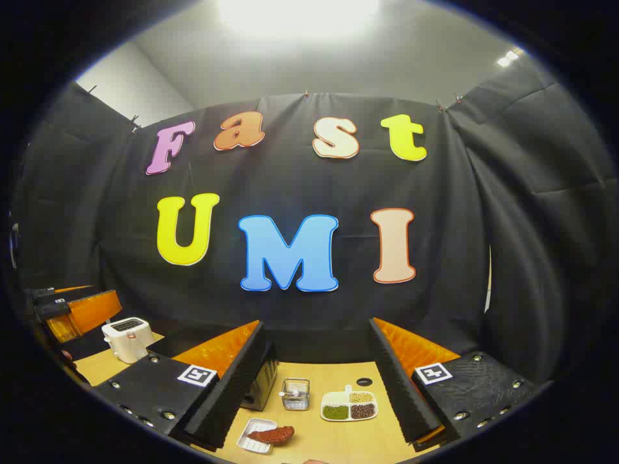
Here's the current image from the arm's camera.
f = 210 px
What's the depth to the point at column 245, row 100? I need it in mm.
Estimated at 742 mm.
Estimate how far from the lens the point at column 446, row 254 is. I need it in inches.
Roughly 24.4 in from the viewpoint.
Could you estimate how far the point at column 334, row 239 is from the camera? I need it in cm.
About 66.0 cm from the camera.
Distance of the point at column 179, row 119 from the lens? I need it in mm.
That's 741 mm.
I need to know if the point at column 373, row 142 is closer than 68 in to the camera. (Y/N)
Y
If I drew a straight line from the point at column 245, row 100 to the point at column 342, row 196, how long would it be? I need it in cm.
Around 69.2 cm, point to point.
